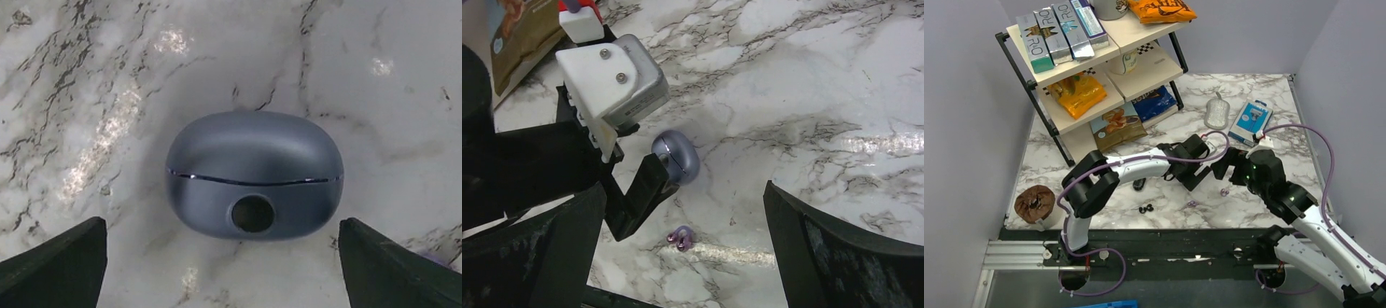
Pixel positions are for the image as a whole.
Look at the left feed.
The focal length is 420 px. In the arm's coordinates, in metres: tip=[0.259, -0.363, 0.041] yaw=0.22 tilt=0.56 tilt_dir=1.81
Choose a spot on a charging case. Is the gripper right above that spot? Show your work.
Charging case: pixel (251, 174)
Where the gripper would land: (223, 228)
Offset right in the picture ~ 0.010 m
Offset up in the picture ~ 0.021 m
Picture right, in the arm's axes = (cos(yaw), sin(yaw)) = (cos(0.22), sin(0.22)) = (0.976, 0.218)
Picture up, in the arm's axes = (-sin(yaw), cos(yaw)) = (-0.218, 0.976)
Move = offset right * picture right + offset up * picture up = 0.010 * (0.976, 0.218) + 0.021 * (-0.218, 0.976) = (0.005, 0.023) m
Goal = tip + move = (0.259, -0.363) + (0.005, 0.023) = (0.264, -0.340) m
Length of the move = sqrt(0.005**2 + 0.023**2) = 0.024 m
Lined up (within 0.02 m)? 0.024 >= 0.02, so no
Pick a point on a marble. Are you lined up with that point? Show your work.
Marble: pixel (24, 41)
Where the gripper would land: (223, 228)
Offset right in the picture ~ -0.072 m
Offset up in the picture ~ 0.063 m
Picture right, in the arm's axes = (cos(yaw), sin(yaw)) = (cos(0.22), sin(0.22)) = (0.976, 0.218)
Picture up, in the arm's axes = (-sin(yaw), cos(yaw)) = (-0.218, 0.976)
Move = offset right * picture right + offset up * picture up = -0.072 * (0.976, 0.218) + 0.063 * (-0.218, 0.976) = (-0.084, 0.046) m
Goal = tip + move = (0.259, -0.363) + (-0.084, 0.046) = (0.175, -0.317) m
Length of the move = sqrt((-0.084)**2 + 0.046**2) = 0.096 m
Lined up (within 0.02 m)? 0.096 >= 0.02, so no
